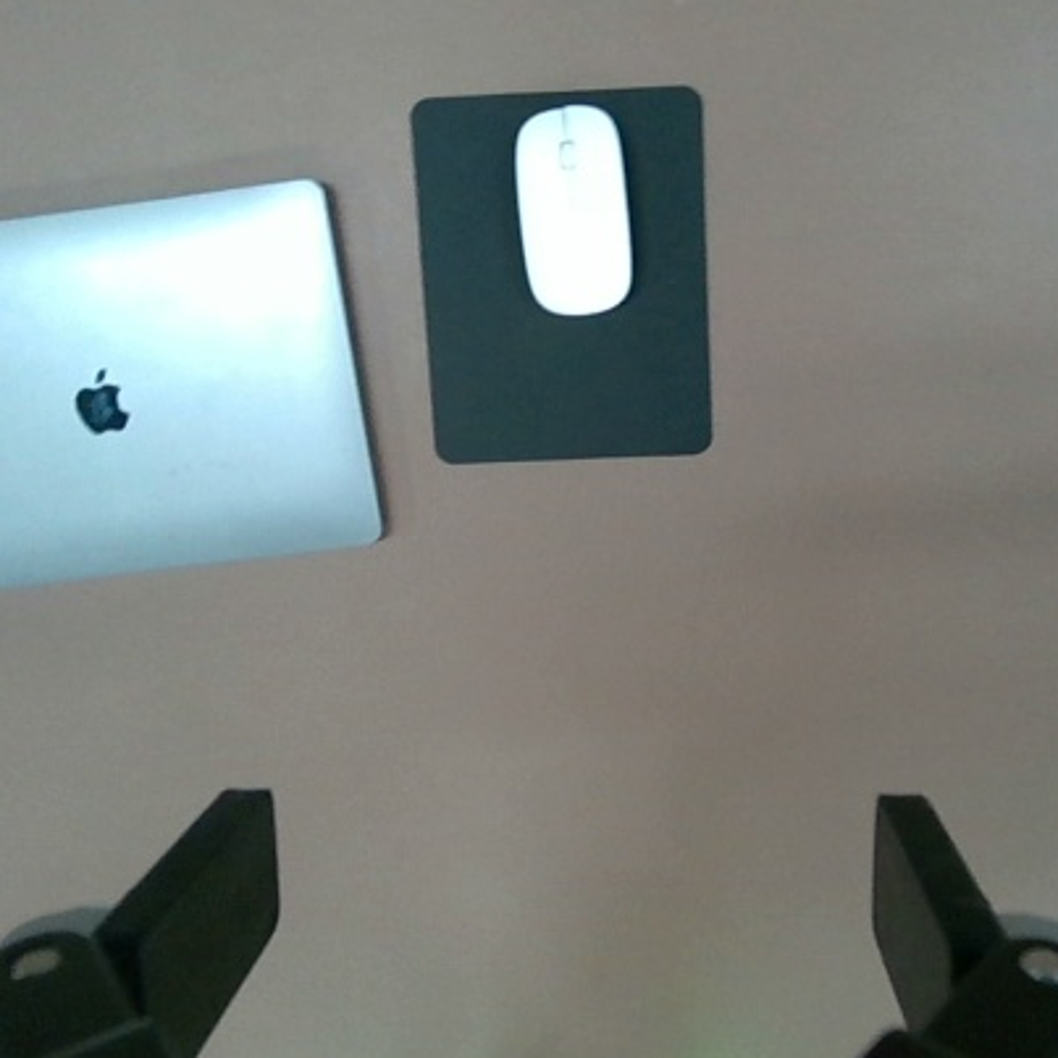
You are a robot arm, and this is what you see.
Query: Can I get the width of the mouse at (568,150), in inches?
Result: 2.3 inches
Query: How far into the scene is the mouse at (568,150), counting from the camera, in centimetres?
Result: 55.2 centimetres
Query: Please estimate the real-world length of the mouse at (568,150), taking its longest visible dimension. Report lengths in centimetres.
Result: 11.4 centimetres
